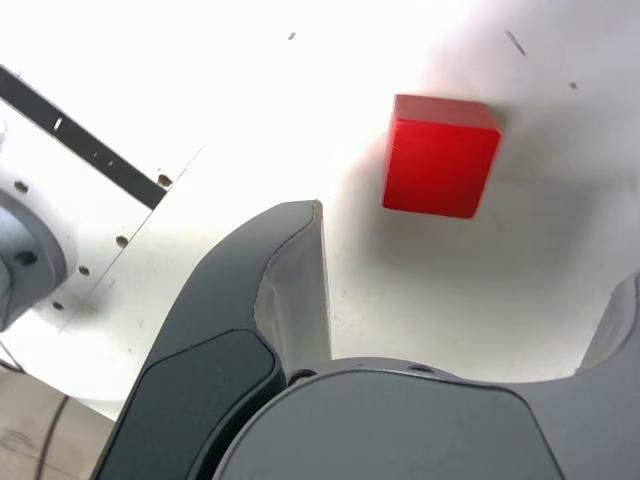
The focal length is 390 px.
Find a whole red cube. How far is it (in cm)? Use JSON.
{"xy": [443, 140], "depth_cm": 15.0}
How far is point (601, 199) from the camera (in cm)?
19.4
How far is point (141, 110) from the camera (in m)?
0.206
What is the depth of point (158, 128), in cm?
21.1
